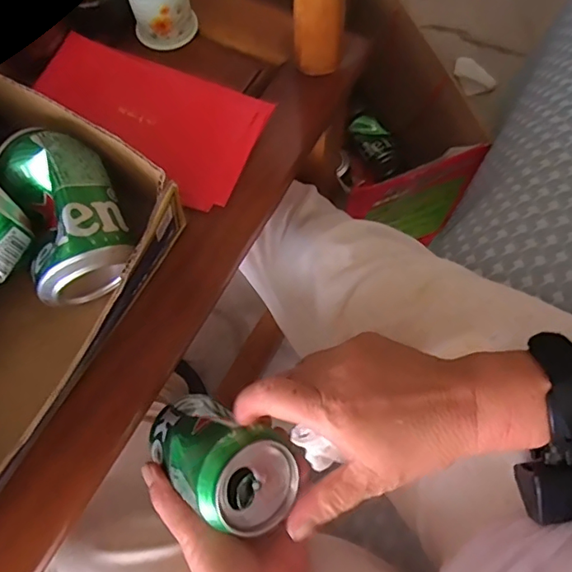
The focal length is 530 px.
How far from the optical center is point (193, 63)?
1.404ft

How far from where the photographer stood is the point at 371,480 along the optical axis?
0.928 ft

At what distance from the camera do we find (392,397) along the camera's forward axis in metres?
0.276

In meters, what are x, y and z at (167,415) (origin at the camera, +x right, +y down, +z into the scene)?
(-0.083, 0.091, 0.368)

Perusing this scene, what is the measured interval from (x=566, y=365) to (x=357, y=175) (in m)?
0.687

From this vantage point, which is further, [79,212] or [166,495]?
[166,495]

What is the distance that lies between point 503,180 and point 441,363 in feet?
0.914

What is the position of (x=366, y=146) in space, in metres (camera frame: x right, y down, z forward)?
(0.135, -0.234, 0.882)

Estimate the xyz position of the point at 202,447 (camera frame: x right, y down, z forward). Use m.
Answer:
(-0.051, 0.099, 0.320)

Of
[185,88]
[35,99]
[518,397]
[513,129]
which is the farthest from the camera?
[513,129]

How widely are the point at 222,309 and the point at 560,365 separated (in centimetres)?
61.5

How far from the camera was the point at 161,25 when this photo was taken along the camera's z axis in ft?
1.355

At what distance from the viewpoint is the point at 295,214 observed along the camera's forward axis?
45.9 cm

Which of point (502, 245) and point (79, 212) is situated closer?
point (79, 212)

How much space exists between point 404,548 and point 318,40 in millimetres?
389

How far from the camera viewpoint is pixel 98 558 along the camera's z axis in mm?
357

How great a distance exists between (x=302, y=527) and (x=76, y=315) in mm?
192

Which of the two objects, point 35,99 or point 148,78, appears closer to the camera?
point 35,99

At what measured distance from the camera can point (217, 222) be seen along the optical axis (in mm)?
379

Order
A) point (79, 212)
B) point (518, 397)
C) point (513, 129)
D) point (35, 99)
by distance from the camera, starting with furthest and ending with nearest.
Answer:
point (513, 129) → point (35, 99) → point (79, 212) → point (518, 397)

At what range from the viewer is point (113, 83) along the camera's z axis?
1.374 feet

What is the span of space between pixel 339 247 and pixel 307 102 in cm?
12.5

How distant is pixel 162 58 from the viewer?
0.431 metres
